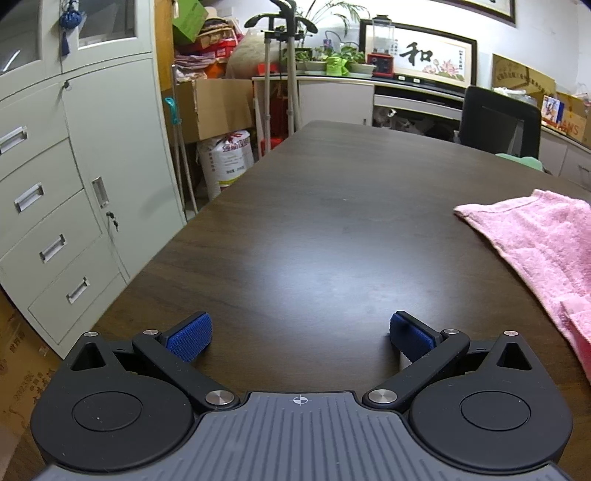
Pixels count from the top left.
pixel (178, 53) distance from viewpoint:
139 centimeters.
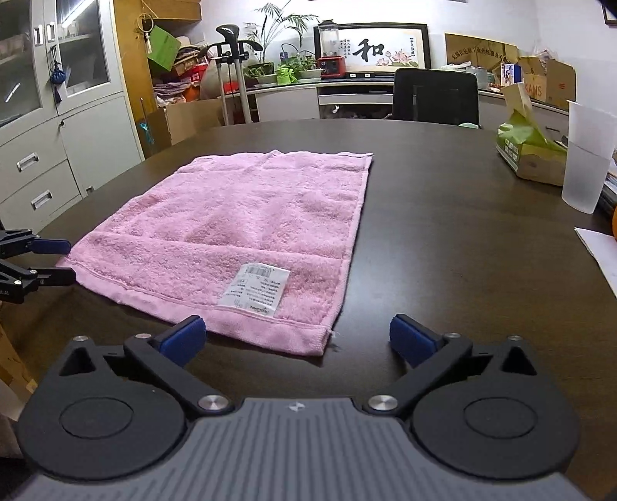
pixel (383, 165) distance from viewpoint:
37 centimeters.
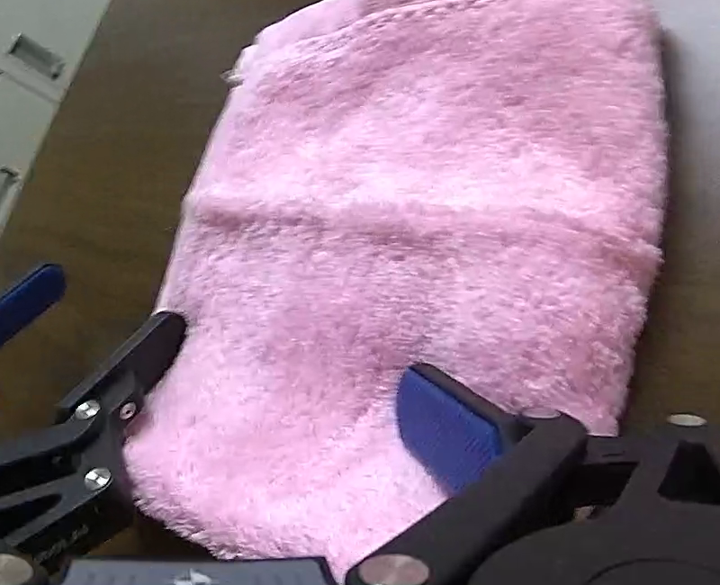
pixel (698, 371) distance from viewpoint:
14 centimeters.
